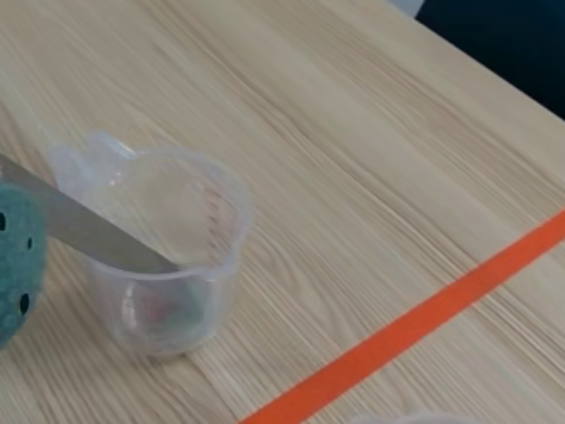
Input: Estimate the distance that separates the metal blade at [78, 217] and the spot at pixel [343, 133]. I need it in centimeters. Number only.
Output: 25
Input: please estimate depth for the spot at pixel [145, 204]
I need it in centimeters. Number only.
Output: 40
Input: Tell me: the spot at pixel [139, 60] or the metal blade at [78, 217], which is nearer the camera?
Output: metal blade at [78, 217]
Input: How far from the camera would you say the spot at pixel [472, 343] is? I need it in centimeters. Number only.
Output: 40
